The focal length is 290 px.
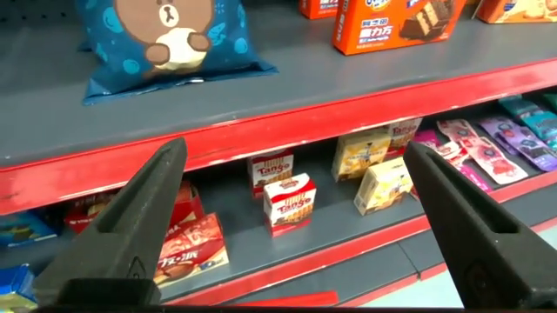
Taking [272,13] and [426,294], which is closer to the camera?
[272,13]

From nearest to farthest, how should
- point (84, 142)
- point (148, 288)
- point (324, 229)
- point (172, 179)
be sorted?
point (148, 288)
point (172, 179)
point (84, 142)
point (324, 229)

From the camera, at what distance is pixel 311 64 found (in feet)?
1.246

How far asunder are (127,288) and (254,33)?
44.0 cm

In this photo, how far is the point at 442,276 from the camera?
1.094 meters

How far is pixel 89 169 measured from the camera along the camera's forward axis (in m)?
0.266

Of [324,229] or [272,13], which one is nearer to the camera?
[272,13]

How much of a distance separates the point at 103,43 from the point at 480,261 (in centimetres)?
32.9

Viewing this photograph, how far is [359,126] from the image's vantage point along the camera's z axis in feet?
1.171

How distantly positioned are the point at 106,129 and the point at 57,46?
21.6 centimetres

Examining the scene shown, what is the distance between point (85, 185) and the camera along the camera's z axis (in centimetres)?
26.9

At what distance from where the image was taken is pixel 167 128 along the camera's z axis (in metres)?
0.283

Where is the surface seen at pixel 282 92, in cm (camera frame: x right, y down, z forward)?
(0.5, -7.5, 33.1)

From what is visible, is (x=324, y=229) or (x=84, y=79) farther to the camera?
(x=324, y=229)

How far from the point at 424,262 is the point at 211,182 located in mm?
829

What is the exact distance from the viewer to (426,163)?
0.353 feet

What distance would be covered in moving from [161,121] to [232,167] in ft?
1.661

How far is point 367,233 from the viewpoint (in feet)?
2.268

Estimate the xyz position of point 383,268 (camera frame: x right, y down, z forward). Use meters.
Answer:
(0.376, 0.398, 1.019)

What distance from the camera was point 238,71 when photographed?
35.6 cm

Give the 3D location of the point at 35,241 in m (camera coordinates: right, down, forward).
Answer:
(-0.532, 0.185, 0.624)

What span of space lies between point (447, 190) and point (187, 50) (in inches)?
11.04

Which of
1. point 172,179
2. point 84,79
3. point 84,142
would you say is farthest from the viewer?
point 84,79
